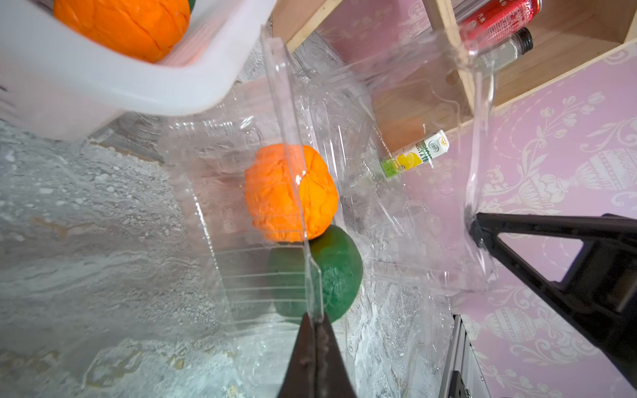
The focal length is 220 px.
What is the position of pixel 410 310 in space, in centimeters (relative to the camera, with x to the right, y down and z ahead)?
(16.2, 18.4, 40.2)

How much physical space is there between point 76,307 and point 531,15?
620 mm

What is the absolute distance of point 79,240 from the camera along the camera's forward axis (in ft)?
0.38

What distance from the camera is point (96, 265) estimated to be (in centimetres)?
11.6

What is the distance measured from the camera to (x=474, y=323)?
2.085 feet

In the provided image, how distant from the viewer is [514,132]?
0.57 metres

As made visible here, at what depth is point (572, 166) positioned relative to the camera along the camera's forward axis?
1.695 ft

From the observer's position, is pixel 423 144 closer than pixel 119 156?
No

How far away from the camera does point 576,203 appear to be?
1.689 feet

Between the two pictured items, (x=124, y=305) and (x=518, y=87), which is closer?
(x=124, y=305)

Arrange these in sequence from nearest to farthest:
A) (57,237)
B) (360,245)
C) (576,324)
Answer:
(57,237) < (576,324) < (360,245)

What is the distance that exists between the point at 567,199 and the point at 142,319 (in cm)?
78.1

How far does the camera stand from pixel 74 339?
0.339 ft

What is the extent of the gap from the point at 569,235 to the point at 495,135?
22.99 inches

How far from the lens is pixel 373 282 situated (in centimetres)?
33.3

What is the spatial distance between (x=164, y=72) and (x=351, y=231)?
0.966 feet

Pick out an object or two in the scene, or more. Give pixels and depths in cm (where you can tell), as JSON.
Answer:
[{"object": "green fruit", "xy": [331, 272], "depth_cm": 14.0}, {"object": "clear plastic container", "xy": [292, 137]}]

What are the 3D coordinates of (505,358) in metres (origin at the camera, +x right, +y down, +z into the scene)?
(0.490, 0.392, 0.602)
